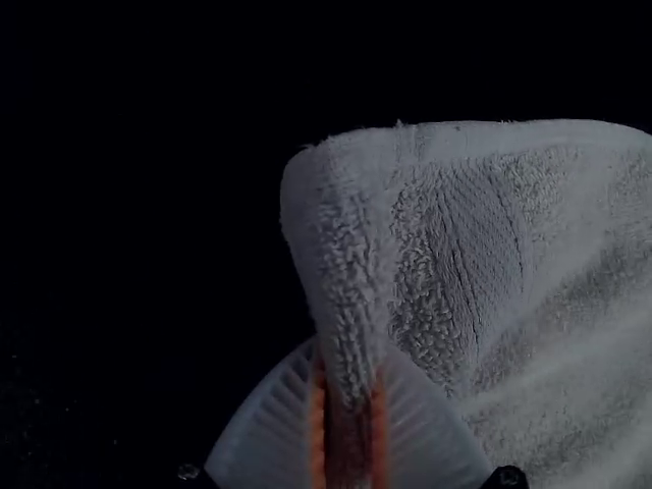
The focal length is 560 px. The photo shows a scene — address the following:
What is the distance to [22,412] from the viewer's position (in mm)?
114

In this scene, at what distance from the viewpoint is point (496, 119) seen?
16.3 cm

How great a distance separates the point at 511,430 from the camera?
14.7 centimetres

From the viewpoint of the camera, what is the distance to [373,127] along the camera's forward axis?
5.85 inches
